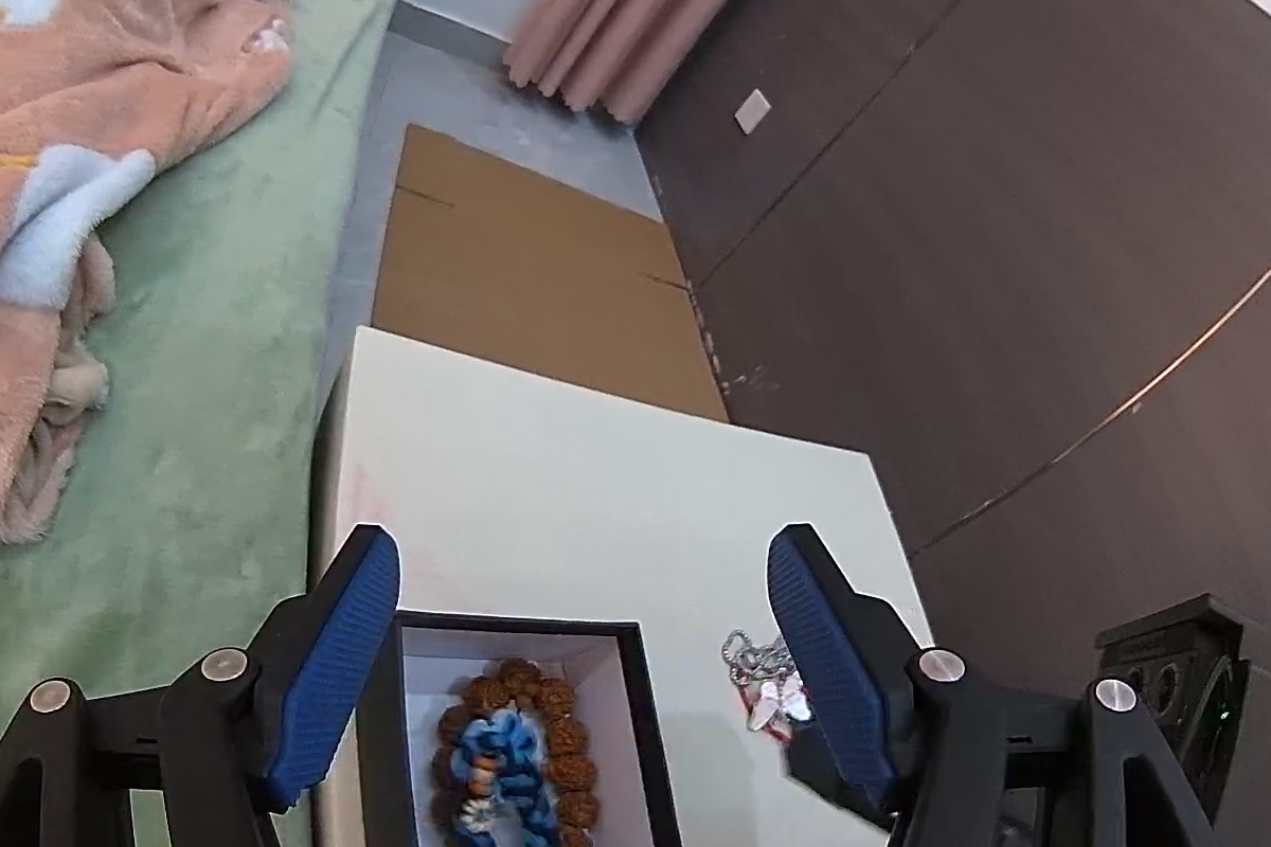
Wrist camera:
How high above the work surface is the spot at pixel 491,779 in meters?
0.025
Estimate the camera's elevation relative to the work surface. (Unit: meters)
0.267
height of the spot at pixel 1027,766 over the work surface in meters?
0.229
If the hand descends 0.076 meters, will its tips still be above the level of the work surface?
yes
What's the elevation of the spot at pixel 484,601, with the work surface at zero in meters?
0.000
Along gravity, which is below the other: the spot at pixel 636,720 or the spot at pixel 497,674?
spot at pixel 497,674
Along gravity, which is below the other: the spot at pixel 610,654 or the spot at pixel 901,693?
spot at pixel 610,654
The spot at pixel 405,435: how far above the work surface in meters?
0.000
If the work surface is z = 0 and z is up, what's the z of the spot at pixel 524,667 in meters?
0.023
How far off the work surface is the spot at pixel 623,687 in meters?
0.050
